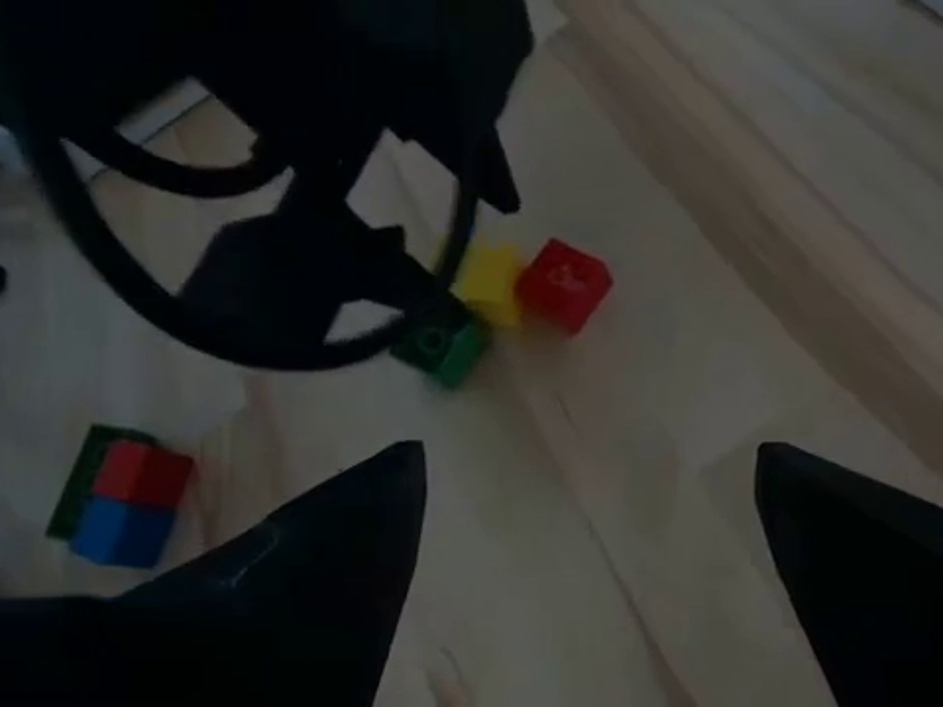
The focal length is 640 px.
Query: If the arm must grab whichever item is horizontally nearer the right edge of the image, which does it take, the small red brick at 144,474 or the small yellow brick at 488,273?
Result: the small yellow brick
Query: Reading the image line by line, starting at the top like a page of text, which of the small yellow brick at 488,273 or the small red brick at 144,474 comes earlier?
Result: the small yellow brick
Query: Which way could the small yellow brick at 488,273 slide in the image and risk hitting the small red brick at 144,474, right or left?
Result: left
